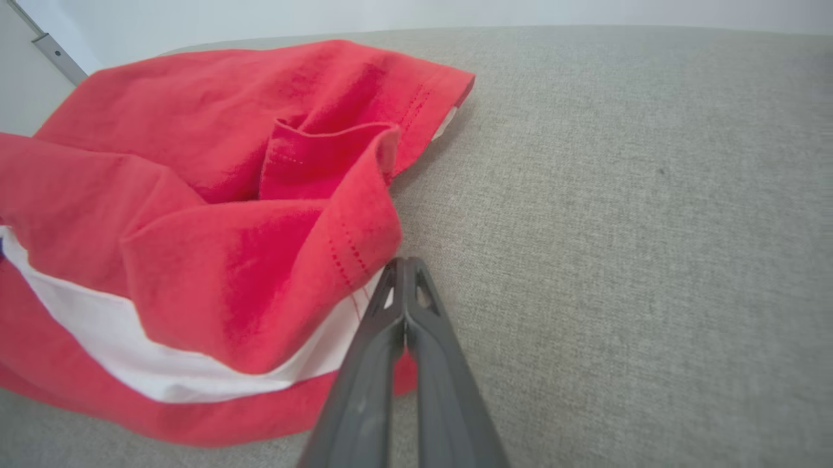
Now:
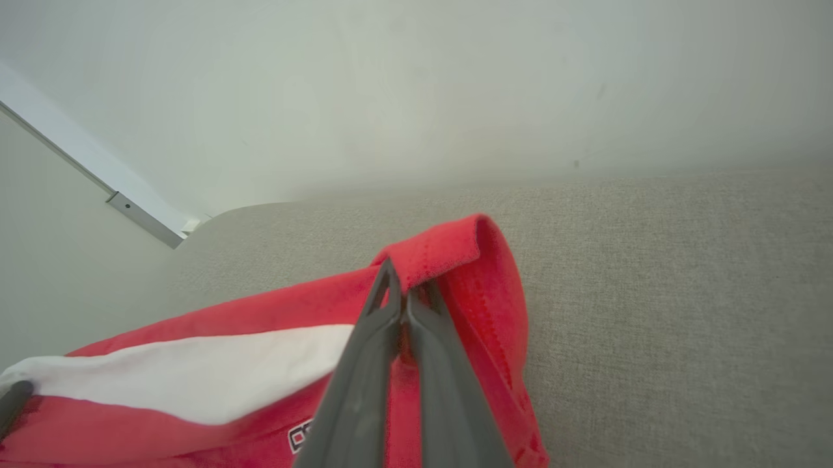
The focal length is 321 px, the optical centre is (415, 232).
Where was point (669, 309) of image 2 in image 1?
[579, 55]
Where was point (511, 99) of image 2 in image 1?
out of view
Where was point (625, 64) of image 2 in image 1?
out of view
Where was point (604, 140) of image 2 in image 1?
[562, 21]
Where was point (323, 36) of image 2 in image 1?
out of view
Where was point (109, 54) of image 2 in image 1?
out of view
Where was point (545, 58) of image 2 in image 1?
out of view
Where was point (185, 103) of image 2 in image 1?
out of view
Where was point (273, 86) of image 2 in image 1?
out of view
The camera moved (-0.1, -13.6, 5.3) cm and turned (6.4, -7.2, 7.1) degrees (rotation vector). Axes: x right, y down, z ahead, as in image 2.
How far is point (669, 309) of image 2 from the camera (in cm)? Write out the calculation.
In image 1: (579, 55)
Lens distortion: small
With the camera's turn undone = (579, 55) rotated by (-6.4, 7.2, -7.1) degrees = (600, 68)
Shift in y = 68 - 309 = -241 px
Pixels from centre = 68 - 232 = -164 px
Depth = (focal length * move down - pixels from centre * move ahead) / shift = (321 * (-13.6) - (-164) * 5.3) / (-241) = (-4365.6 - (-869.2)) / (-241) = -3496.4 / (-241) = 14.5 cm
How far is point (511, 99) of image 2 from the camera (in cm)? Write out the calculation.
In image 1: out of view, so can't triangulate
Estimated depth: about 32.1 cm
